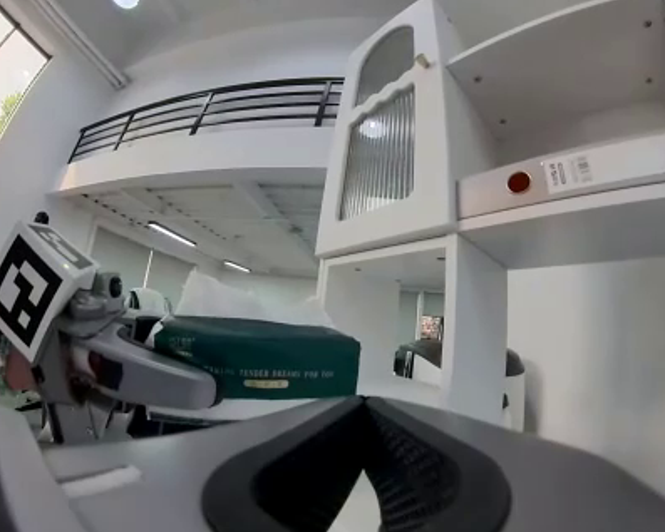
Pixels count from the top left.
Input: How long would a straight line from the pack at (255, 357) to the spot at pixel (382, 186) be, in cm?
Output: 33.3 cm
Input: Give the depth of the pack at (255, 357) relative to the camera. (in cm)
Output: 16.5 cm
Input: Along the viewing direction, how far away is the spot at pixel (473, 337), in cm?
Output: 28.8 cm
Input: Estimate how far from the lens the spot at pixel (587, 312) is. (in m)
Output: 0.645 m
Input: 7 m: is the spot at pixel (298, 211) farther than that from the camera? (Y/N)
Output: N
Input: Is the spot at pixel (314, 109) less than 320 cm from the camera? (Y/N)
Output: Y
